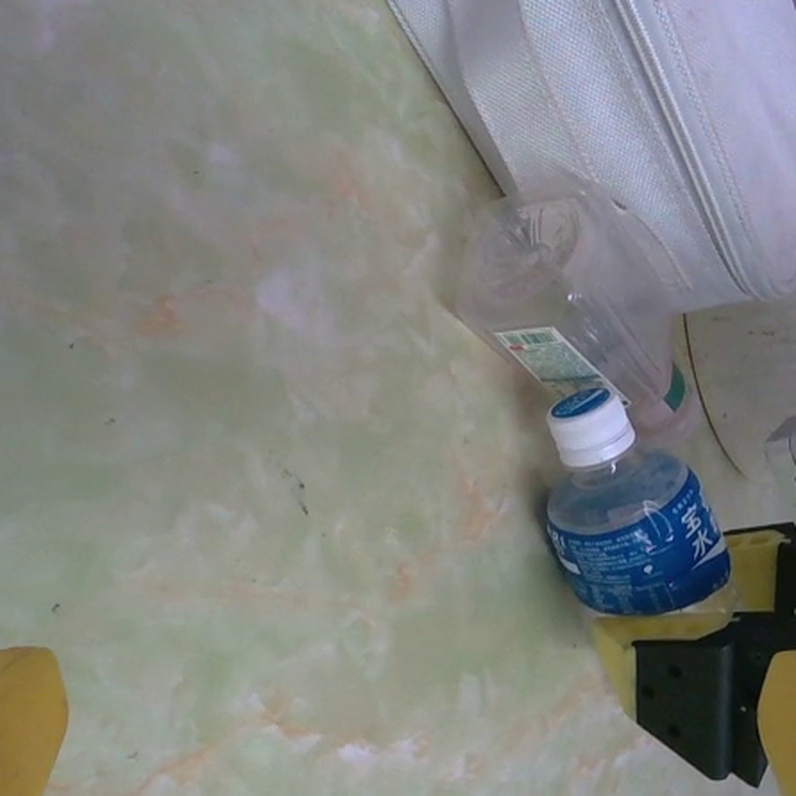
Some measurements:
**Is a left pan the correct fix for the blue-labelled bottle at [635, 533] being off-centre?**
no

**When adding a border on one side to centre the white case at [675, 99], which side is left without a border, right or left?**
left

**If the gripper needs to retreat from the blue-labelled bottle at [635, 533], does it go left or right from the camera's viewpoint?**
left

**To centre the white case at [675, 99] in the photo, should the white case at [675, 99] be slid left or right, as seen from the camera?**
left

